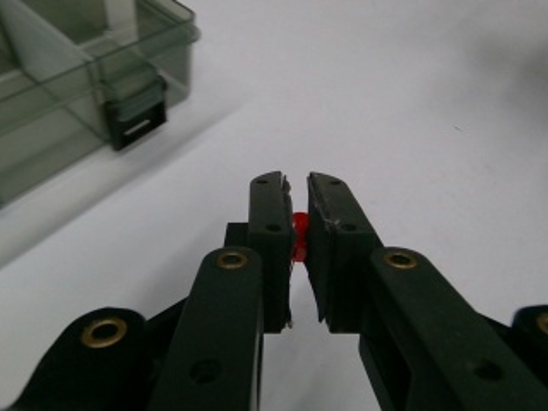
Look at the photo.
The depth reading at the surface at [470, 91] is 23.7cm.
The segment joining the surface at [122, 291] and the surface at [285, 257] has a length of 7.3cm.
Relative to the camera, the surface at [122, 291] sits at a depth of 12.5cm.
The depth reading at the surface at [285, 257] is 7.9cm.
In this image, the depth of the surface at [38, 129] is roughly 12.3cm.
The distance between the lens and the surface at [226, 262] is 7.3cm.
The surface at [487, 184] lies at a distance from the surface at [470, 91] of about 7.8cm.
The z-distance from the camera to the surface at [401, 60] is 24.0cm.
